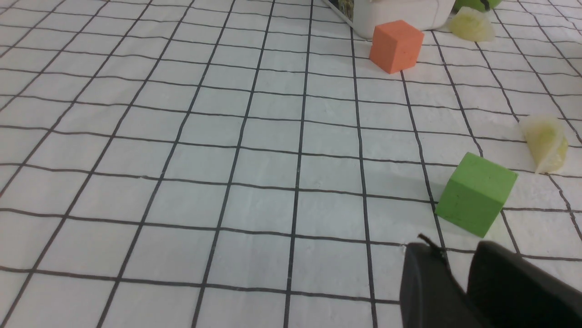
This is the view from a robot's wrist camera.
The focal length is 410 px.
Query: Depth estimate for the surface at (325, 104), please.
Result: 366mm
Query: Which lies at the greater depth: the surface at (63, 178) or the surface at (420, 23)?
Result: the surface at (420, 23)
Query: The surface at (392, 51) — depth?
Result: 395mm
Query: between the surface at (454, 94) and the surface at (225, 233) which is further from camera
Result: the surface at (454, 94)
